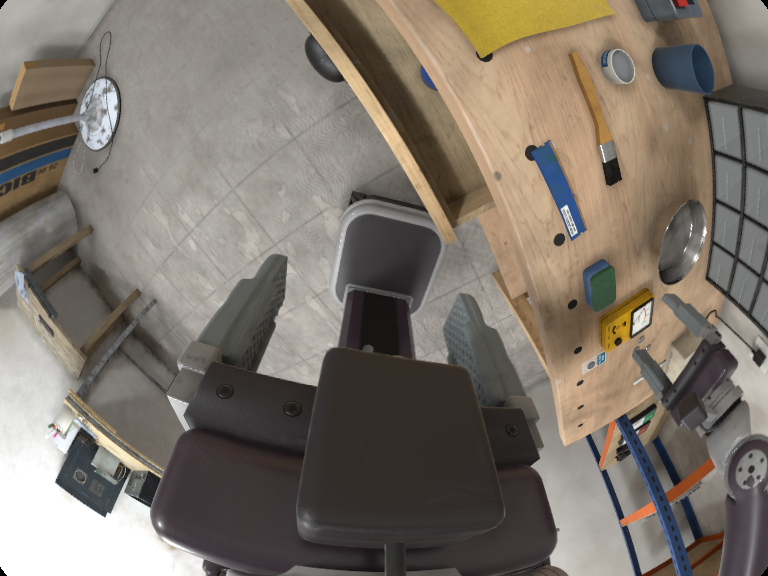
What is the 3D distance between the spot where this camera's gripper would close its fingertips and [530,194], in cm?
24.6

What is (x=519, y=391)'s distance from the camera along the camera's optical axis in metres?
0.10

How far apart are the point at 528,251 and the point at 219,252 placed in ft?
4.56

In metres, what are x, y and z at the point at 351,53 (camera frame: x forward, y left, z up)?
(0.269, 0.040, 0.290)

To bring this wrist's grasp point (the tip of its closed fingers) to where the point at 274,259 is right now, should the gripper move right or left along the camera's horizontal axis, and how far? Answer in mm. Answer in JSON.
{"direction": "left", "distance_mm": 48}

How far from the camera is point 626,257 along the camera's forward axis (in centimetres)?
32.7

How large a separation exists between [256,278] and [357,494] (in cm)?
10.8

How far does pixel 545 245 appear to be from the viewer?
12.67 inches

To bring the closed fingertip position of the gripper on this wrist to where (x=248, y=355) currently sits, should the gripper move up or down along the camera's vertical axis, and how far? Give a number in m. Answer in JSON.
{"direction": "down", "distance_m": 0.022}

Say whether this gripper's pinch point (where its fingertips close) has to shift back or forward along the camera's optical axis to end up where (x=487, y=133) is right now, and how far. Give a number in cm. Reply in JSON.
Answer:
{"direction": "forward", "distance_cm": 9.7}

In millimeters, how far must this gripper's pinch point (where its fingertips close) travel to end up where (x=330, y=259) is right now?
1180

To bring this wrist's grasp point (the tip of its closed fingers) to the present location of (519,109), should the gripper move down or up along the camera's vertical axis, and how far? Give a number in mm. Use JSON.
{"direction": "up", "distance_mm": 193}

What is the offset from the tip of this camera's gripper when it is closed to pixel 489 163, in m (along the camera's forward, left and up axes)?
(0.115, -0.121, 0.138)

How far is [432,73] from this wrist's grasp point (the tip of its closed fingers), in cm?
25.5

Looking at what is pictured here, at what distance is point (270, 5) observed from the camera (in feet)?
2.24

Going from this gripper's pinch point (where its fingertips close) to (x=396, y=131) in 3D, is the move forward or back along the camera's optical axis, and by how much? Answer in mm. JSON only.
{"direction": "forward", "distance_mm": 145}

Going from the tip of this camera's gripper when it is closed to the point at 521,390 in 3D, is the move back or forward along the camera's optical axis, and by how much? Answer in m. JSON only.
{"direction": "back", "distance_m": 0.059}

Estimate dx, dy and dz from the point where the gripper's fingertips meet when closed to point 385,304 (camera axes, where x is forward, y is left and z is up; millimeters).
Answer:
(884, -13, -56)

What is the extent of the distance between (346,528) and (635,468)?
6.549 ft

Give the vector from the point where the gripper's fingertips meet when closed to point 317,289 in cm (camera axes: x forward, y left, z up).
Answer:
(123.2, 32.2, -0.3)
